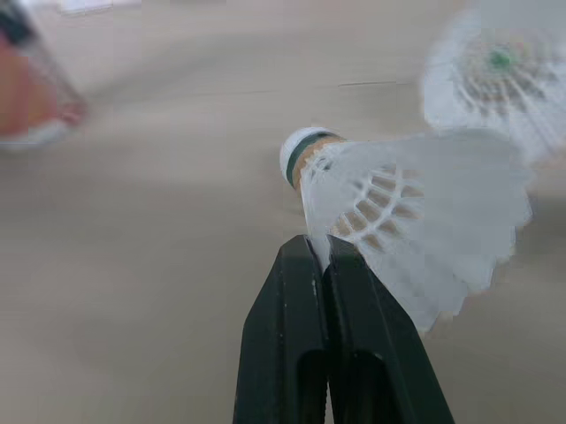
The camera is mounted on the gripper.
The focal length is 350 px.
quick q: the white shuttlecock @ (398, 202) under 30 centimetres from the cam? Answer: yes
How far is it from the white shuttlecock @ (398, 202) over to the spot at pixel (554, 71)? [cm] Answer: about 9.1 centimetres
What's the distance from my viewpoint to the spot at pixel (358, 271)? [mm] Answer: about 72 millimetres
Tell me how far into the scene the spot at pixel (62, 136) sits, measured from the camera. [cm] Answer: about 24.1 centimetres
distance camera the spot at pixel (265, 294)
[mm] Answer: about 70 millimetres
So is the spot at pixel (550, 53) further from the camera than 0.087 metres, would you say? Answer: yes
